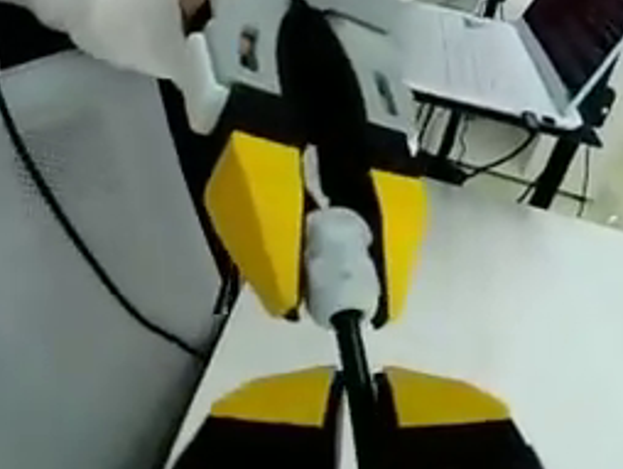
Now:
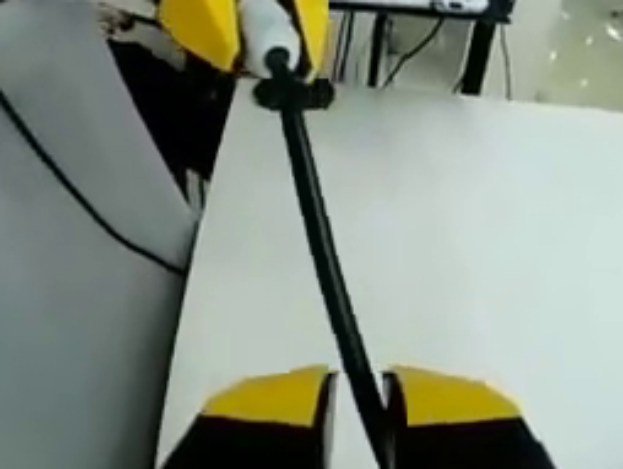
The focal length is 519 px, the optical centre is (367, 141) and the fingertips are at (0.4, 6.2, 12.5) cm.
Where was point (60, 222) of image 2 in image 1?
[77, 299]
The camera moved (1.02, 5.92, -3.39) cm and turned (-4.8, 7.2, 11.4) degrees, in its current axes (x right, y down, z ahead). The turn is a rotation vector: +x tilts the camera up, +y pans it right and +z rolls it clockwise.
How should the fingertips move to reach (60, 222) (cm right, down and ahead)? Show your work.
Match in image 1: (77, 299)
Lens distortion: too large to triangulate
Estimated depth ≈ 29.3 cm
Right of the camera ≈ -20.0 cm
Down from the camera ≈ 5.3 cm
From the fingertips = (right, down, depth) - fingertips = (-20.0, 5.3, 29.3) - (0.4, 6.2, 12.5) = (-20.4, -0.9, 16.8) cm
Between the fingers? no
